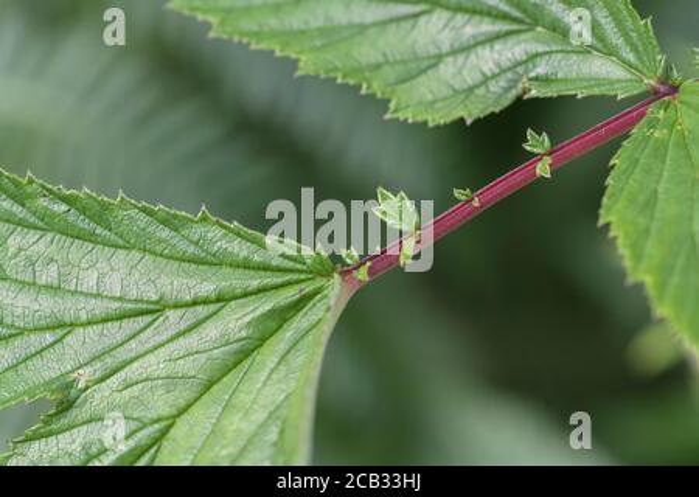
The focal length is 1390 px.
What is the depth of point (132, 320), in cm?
14.0
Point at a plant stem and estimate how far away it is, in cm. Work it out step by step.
Location: (508, 185)
Endpoints: (347, 281), (676, 89)
Apparent span = √((676 - 347)² + (281 - 89)²) = 381 px
True span ≈ 3.7 cm
Distance = focal length · true span / apparent span = 1390 · 3.7 / 381 = 13.5 cm
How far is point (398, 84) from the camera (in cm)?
13.8
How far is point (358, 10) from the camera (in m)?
0.135
